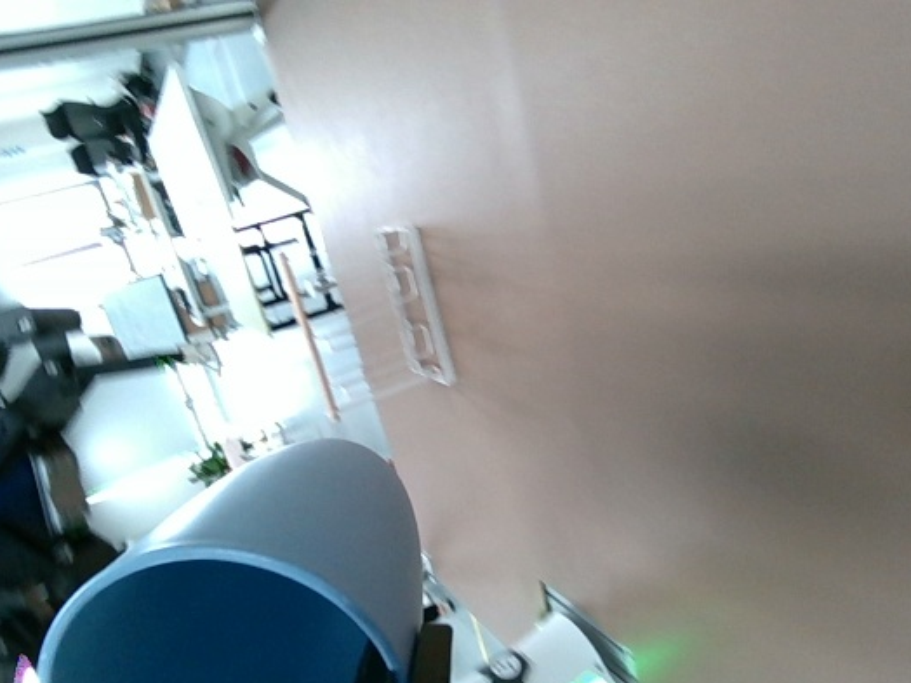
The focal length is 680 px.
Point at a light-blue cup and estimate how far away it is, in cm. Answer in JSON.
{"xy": [249, 607], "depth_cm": 20.0}
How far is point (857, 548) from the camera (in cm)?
46.6
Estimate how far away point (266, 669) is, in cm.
19.4
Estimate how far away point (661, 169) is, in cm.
49.0
